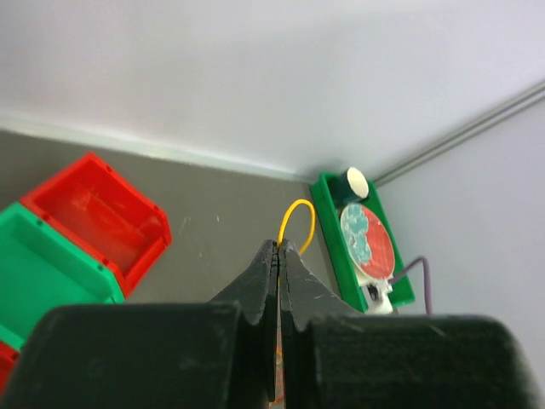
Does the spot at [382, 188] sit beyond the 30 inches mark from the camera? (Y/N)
Y
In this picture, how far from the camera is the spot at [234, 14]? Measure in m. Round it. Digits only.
0.44
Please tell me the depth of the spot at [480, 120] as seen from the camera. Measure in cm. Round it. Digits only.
85
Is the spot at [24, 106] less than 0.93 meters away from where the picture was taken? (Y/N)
Y
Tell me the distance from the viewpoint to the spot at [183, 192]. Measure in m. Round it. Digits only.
0.65
